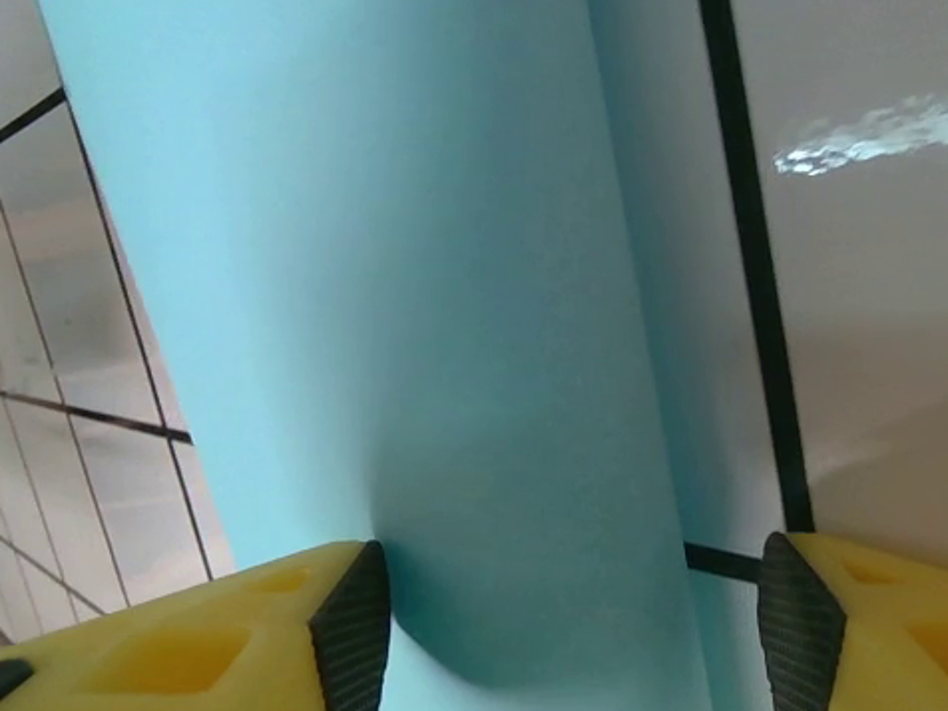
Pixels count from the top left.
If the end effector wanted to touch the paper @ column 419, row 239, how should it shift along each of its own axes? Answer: left by 1.6 cm, then up by 4.2 cm, then forward by 0.4 cm
